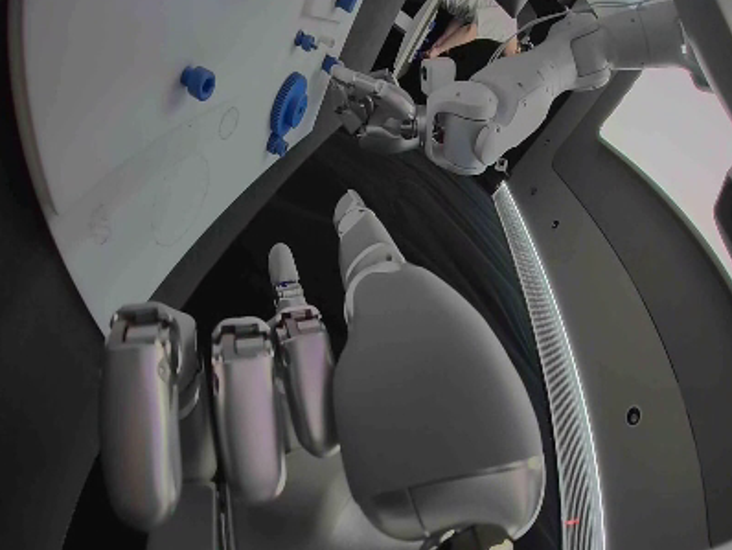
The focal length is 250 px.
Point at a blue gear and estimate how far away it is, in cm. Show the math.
Position in the image: (289, 107)
Endpoints: (278, 135), (302, 75)
Span in the image = sqrt((302 - 278)**2 + (135 - 75)**2) = 65 px
Real span ~ 5.9 cm
Distance from the camera = focal length * real span / span in the image = 250 * 5.9 / 65 = 22.7 cm
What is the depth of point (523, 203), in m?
2.15
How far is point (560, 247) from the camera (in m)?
1.57
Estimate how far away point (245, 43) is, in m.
0.12
